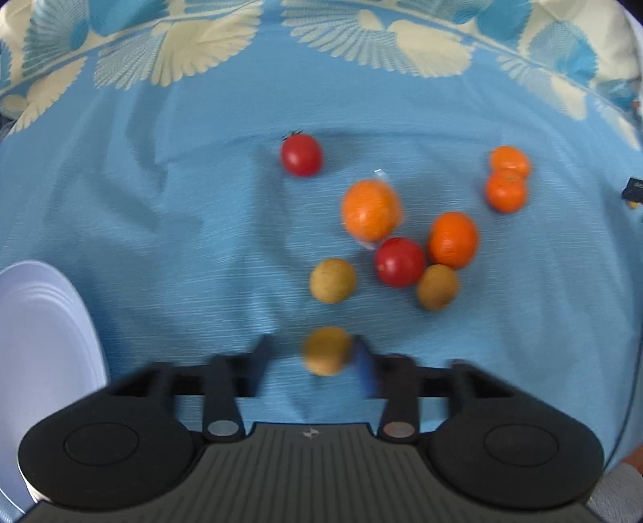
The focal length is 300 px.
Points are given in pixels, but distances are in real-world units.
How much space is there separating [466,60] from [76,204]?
18.69 inches

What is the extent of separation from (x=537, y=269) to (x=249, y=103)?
28.0cm

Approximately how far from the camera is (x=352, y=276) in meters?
0.17

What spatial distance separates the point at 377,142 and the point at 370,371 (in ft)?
0.62

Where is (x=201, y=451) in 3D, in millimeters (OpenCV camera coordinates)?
(-24, 40, 54)

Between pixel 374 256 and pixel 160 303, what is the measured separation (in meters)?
0.14

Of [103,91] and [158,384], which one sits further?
[103,91]

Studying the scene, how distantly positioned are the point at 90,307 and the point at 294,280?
5.66 inches

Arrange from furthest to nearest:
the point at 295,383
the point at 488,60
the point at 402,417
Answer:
the point at 488,60 > the point at 295,383 > the point at 402,417

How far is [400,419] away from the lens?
64 millimetres

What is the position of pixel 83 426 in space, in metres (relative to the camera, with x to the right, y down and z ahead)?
(-0.055, 0.038, 0.048)

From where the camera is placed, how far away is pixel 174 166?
20.6 cm

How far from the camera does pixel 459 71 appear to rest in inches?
10.97

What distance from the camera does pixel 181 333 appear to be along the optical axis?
0.535ft

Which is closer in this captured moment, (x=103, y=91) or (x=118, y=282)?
(x=118, y=282)

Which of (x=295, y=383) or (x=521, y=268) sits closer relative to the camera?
(x=295, y=383)

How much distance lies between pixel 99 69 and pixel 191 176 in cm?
29.0

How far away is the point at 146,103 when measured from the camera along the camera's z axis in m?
0.23

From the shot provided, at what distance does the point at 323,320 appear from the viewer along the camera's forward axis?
0.17m

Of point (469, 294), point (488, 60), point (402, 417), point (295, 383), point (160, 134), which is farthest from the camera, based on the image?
point (488, 60)

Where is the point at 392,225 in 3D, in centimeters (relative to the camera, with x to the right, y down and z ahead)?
(4.8, -2.6, 17.4)

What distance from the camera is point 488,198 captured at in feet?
0.69

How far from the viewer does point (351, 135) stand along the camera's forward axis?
0.738 feet
